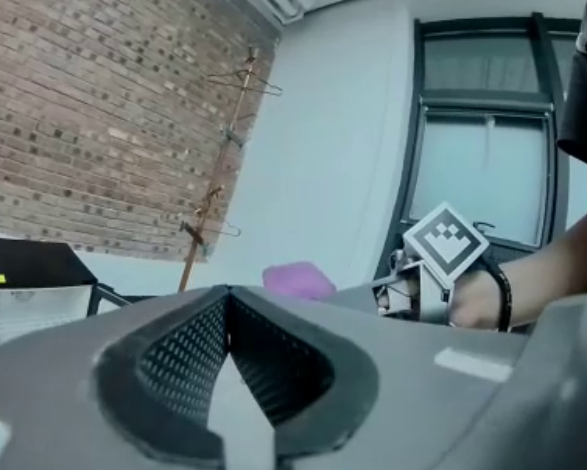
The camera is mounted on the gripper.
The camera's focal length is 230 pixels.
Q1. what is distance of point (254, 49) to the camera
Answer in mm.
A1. approx. 951 mm

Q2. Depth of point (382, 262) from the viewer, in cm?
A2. approx. 143.8 cm

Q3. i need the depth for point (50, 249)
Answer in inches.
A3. approx. 25.5 in

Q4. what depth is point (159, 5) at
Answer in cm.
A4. approx. 81.2 cm

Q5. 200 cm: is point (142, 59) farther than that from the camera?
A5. no

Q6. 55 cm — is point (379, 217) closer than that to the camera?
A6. no

